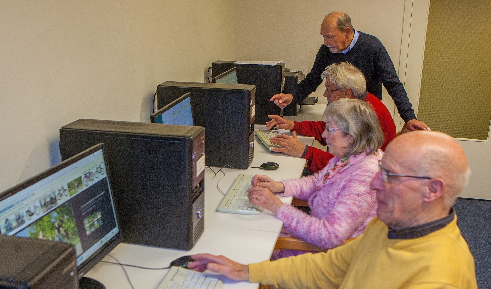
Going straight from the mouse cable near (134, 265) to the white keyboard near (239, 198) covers 0.6 m.
